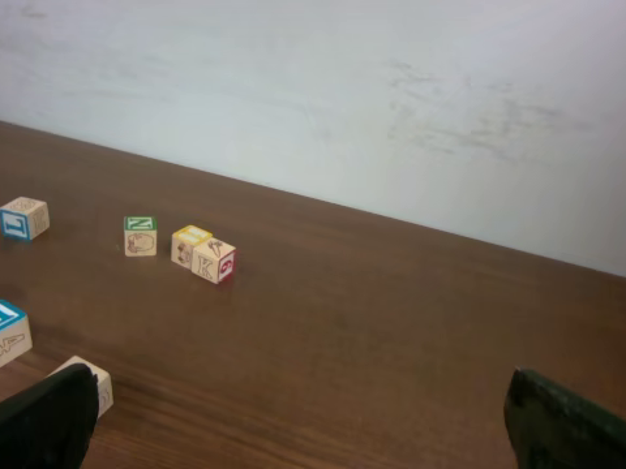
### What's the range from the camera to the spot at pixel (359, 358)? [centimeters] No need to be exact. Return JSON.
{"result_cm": 36}

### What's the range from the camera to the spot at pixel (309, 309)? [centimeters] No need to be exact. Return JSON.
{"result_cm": 40}

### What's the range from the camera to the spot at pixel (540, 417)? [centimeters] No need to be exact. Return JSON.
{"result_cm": 8}

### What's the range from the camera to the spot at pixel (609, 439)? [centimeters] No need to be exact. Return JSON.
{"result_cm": 7}

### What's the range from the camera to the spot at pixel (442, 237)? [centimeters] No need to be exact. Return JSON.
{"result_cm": 61}

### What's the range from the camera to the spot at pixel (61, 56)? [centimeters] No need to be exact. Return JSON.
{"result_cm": 61}

